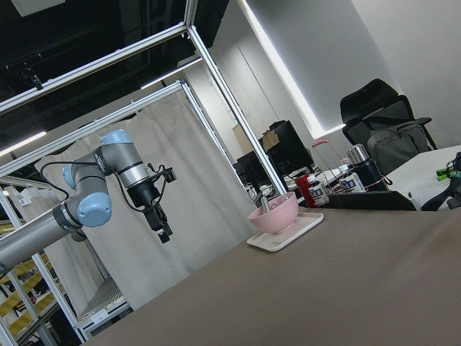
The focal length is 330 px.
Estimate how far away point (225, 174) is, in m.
2.023
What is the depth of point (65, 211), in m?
0.701
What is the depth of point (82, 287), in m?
2.202
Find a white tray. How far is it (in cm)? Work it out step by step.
Pixel: (269, 241)
Edges: (256, 246), (322, 215)
Apparent span = sqrt((322 - 256)**2 + (246 - 215)**2) = 73 px
Physical span ~ 25.8 cm
Distance = focal length * physical span / apparent span = 330 * 25.8 / 73 = 116.6 cm
